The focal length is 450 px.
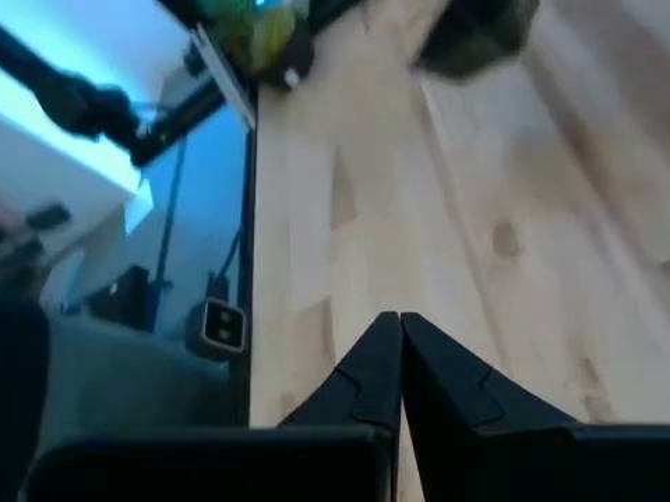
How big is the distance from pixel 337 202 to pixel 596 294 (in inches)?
10.06

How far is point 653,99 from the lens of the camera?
0.969ft

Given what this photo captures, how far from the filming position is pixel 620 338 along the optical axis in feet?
0.816

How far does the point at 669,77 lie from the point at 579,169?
3.37 inches

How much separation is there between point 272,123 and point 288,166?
10.3cm

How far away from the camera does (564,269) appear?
0.934 ft

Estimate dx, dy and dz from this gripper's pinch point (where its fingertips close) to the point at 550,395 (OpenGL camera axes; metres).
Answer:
(0.111, -0.067, -0.150)

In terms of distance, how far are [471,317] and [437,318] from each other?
26 mm

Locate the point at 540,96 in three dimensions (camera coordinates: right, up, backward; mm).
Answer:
(167, 125, -355)

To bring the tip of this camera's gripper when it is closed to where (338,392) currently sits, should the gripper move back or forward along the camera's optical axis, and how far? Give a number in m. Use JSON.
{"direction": "back", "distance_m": 0.042}

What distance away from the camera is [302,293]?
426mm

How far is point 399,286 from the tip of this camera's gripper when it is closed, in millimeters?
255

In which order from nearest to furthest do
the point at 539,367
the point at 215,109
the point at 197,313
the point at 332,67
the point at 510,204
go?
1. the point at 539,367
2. the point at 510,204
3. the point at 197,313
4. the point at 332,67
5. the point at 215,109

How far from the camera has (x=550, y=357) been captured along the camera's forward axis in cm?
26.8

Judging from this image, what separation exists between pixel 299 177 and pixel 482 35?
0.897ft

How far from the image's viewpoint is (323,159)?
50.0 cm

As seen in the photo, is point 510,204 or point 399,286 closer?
point 510,204

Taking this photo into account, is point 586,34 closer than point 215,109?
Yes

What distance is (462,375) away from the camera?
0.070 m

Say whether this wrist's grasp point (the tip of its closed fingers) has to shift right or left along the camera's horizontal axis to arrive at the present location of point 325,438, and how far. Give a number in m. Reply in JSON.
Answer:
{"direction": "left", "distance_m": 0.018}

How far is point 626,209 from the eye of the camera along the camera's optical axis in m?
0.276

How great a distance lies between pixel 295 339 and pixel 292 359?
1.8cm

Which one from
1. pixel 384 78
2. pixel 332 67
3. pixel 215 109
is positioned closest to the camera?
pixel 384 78

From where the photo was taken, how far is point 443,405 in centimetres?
6.7

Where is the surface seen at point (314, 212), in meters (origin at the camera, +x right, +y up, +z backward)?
(-0.020, 0.039, -0.467)

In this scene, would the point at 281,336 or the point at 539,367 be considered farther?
the point at 281,336

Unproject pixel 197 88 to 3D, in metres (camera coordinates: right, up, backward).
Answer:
(-0.224, 0.266, -0.748)
